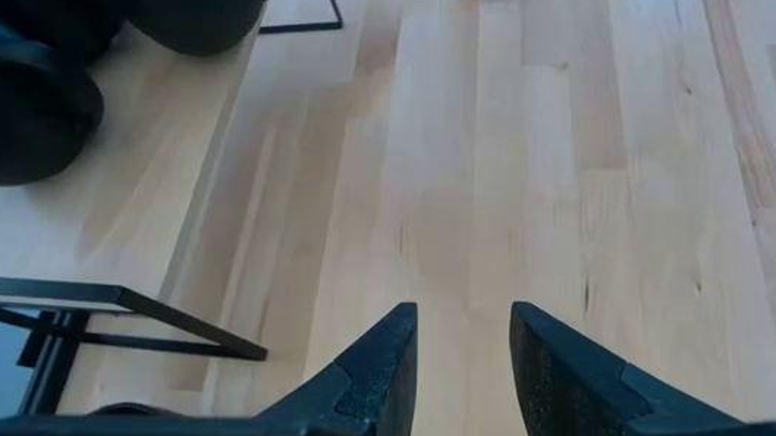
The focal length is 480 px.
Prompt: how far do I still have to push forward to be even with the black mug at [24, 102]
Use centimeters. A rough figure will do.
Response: 20 centimeters

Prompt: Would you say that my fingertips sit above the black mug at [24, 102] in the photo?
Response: no

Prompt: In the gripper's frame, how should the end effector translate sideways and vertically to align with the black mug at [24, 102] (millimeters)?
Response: left 252 millimeters and up 35 millimeters

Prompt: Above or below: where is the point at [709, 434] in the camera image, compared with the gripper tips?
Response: below

